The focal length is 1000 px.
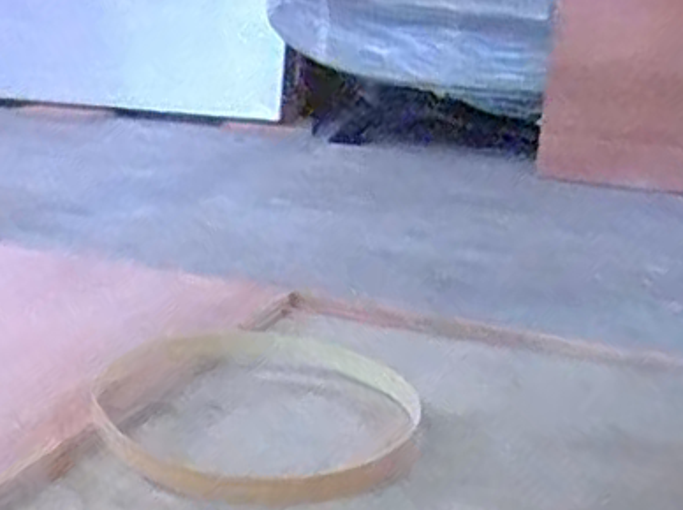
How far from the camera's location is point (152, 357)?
2.849 feet

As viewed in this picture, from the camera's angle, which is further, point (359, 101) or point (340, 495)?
point (359, 101)

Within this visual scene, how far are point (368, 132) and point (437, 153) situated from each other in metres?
0.289

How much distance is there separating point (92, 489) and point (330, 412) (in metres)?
0.207

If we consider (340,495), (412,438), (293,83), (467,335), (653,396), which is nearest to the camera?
(340,495)

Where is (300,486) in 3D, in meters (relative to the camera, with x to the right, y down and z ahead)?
(-0.029, 0.160, 0.692)

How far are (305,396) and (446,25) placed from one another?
196.4 cm

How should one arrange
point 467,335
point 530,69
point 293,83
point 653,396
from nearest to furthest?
point 653,396 → point 467,335 → point 530,69 → point 293,83

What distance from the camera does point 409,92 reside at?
8.841 ft

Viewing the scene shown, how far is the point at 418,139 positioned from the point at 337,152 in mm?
216

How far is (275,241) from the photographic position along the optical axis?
1.818m

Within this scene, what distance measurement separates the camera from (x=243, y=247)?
1.777 metres

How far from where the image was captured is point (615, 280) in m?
1.511

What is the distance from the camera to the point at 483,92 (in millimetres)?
2543

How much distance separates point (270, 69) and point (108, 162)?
0.930m

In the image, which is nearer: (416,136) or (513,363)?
(513,363)

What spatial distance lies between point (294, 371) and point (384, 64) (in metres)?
1.974

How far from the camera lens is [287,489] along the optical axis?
2.244 feet

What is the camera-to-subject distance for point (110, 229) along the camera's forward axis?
1.645 meters

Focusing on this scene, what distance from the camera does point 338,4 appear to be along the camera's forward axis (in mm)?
2776

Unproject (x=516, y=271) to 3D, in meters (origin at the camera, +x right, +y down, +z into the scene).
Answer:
(0.281, 0.027, 1.618)

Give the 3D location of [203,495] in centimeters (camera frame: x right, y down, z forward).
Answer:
(-9.2, 16.0, 66.4)

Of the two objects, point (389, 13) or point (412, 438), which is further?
point (389, 13)
